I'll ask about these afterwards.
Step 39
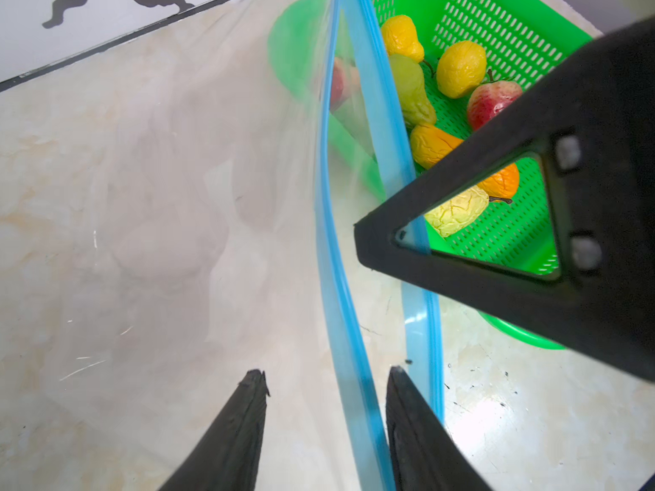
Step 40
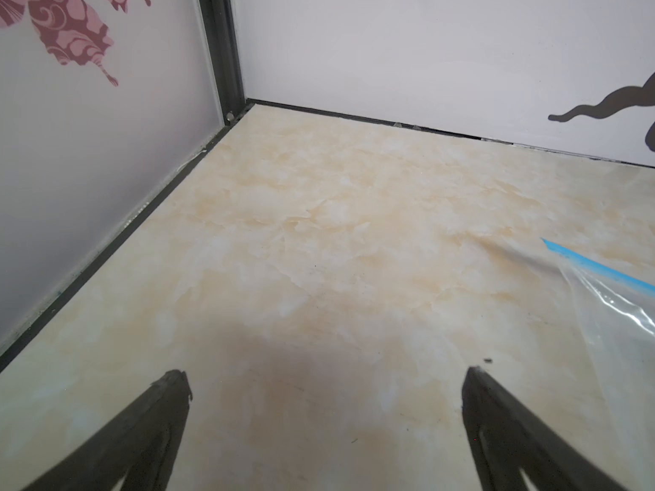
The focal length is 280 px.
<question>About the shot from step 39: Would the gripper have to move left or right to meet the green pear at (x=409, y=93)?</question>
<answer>I'd say right.</answer>
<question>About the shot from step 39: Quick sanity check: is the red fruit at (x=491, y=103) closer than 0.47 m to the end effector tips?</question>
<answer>yes</answer>
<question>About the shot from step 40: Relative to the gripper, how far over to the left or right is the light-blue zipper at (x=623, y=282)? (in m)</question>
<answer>Estimate: 0.251 m right.</answer>
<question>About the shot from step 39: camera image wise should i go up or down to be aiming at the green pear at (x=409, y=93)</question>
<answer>Up.</answer>
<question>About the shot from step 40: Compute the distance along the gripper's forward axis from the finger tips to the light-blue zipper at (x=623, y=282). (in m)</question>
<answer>About 0.124 m along the axis.</answer>
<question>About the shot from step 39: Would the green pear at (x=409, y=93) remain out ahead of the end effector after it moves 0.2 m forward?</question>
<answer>yes</answer>
